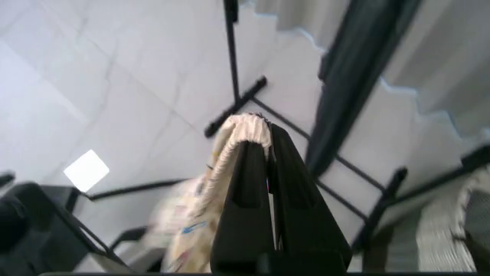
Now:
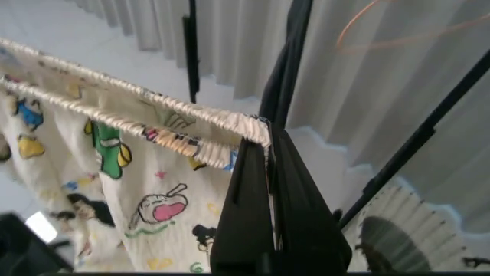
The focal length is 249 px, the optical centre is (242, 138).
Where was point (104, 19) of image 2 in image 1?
out of view
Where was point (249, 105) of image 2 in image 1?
[294, 39]
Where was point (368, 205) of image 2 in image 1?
[476, 181]
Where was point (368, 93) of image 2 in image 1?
[471, 15]
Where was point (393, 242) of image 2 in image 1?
[485, 216]
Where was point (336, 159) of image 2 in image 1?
[403, 106]
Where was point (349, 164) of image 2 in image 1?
[420, 111]
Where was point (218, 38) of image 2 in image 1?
out of view
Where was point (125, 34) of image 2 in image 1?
out of view
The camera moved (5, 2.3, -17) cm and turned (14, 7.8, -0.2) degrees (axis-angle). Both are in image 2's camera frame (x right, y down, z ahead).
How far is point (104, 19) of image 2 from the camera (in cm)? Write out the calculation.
Same point in image 1: out of view, so can't triangulate
Estimated depth ≈ 214.6 cm
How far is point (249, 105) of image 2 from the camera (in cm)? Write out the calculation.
Same point in image 1: (294, 39)
Lens distortion: small
Corrected for the turn = (294, 39) rotated by (-14, -7.8, 0.2) degrees = (257, 106)
Shift in x = 257 − 249 = 8 px, too small to triangulate
Estimated depth ≈ 161.4 cm
